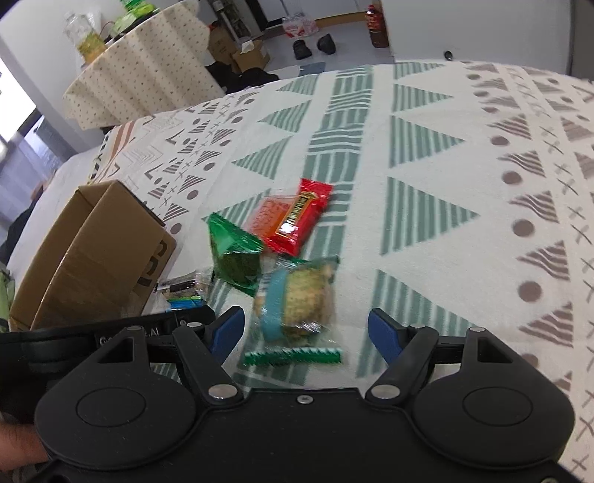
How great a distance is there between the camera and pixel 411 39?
3.083 ft

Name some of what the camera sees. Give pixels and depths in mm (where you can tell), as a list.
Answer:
- table (426, 230): 183 mm
- green packet (233, 253): 191 mm
- box (92, 260): 175 mm
- clear-wrapped biscuit (300, 301)

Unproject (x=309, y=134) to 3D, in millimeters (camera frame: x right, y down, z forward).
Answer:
(5, -122, 291)

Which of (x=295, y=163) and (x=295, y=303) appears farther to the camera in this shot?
(x=295, y=163)

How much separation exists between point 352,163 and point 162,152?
373 mm

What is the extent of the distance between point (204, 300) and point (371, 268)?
0.134 m

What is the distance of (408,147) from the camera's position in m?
0.229

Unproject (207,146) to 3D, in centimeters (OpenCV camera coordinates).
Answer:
(-14.2, -14.1, 36.6)

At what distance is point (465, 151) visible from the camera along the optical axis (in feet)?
0.667

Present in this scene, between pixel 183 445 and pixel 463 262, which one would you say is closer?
pixel 183 445

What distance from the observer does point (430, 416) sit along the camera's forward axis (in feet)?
0.148

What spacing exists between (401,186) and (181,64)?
798 mm

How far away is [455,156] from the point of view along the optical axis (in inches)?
8.08

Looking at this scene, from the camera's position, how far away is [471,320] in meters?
0.141

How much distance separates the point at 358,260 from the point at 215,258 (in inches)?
4.07

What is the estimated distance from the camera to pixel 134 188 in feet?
1.335

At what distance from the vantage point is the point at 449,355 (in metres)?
0.081

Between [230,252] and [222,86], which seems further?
[222,86]
